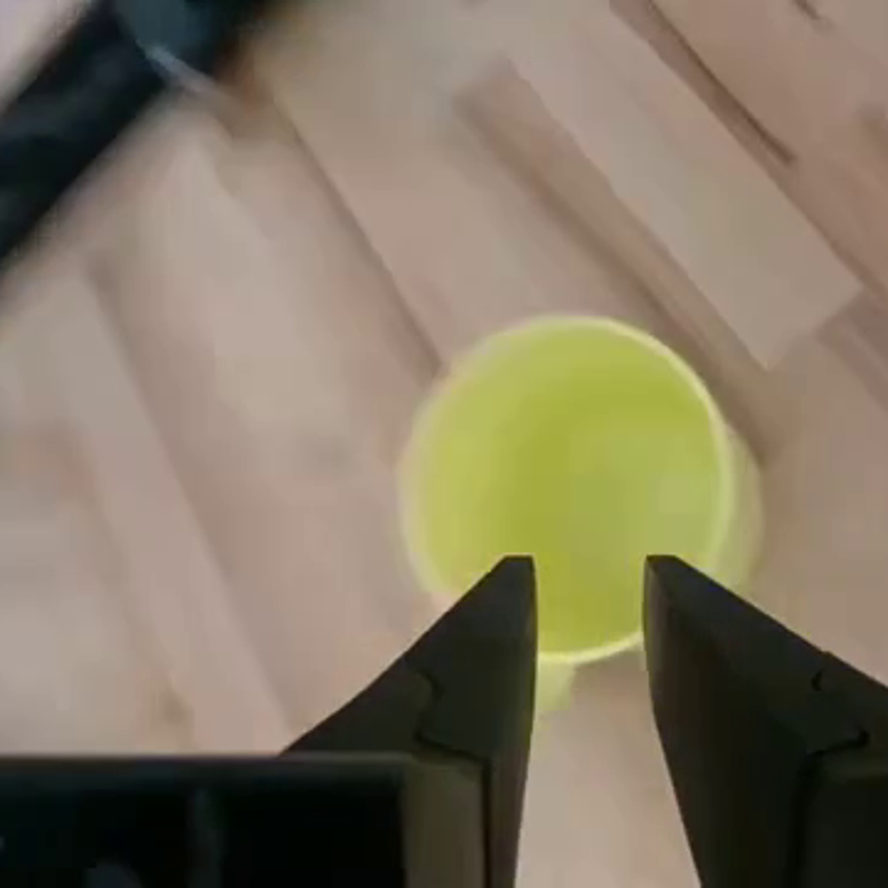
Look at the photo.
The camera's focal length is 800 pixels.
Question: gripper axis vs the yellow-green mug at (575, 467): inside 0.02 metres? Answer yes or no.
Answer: no

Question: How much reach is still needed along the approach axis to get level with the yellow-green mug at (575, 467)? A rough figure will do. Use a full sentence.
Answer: The forward distance from the fingertips along the approach axis to the yellow-green mug at (575, 467) is 0.18 metres.

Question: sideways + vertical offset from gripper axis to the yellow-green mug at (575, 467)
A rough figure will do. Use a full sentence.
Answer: Move the gripper 0.01 metres to the right and 0.05 metres down.

